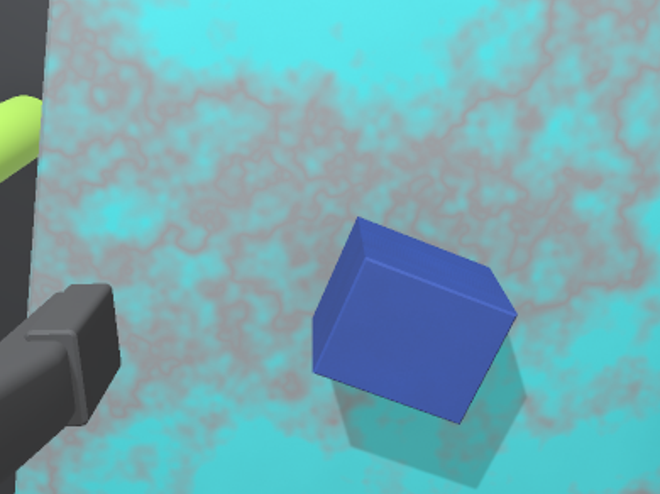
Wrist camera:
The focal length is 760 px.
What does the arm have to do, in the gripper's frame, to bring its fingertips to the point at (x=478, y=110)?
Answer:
Right by 3.4 cm, up by 1.3 cm, forward by 13.9 cm
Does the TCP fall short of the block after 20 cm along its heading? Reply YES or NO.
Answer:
NO
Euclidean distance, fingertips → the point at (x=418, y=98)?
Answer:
Around 13.9 cm
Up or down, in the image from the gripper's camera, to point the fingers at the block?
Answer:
Down
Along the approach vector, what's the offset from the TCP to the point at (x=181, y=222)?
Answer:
Around 13.5 cm
